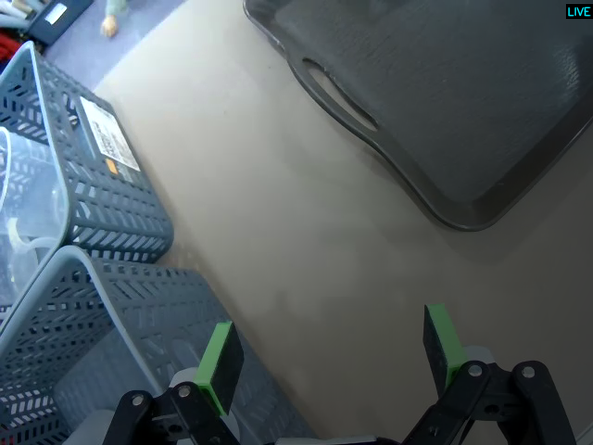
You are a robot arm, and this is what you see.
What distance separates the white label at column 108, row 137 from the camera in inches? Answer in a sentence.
I'd estimate 10 inches.
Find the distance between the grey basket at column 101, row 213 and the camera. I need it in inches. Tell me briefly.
Roughly 7 inches from the viewpoint.
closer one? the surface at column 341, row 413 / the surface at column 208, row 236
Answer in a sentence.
It looks like the surface at column 341, row 413 is nearer.
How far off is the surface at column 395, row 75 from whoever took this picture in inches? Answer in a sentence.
It's about 10 inches away.
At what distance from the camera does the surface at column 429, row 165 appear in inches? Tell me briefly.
Looks like 9 inches.
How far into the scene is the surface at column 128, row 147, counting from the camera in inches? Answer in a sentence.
I'd estimate 11 inches.
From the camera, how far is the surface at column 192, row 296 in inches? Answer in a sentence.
The surface at column 192, row 296 sits about 9 inches away.
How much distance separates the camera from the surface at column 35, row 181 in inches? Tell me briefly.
About 12 inches.
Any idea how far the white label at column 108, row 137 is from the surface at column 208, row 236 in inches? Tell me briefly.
Roughly 5 inches.
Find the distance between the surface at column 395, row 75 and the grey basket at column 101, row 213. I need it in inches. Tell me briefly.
About 9 inches, straight-line.
